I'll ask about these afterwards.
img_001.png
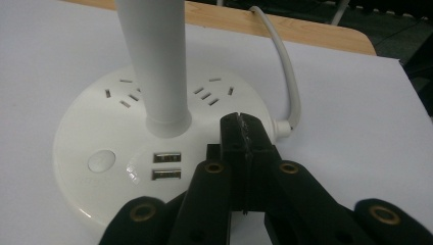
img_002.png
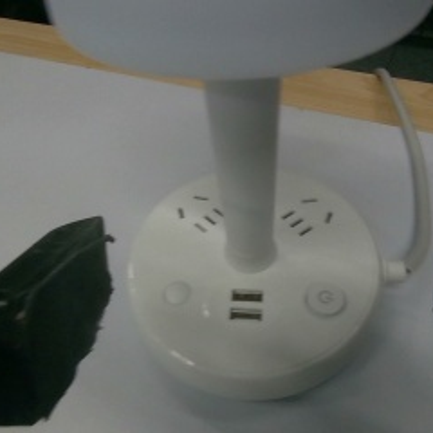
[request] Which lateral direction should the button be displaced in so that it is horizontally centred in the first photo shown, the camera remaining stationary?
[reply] Right.
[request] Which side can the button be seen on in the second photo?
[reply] Right.
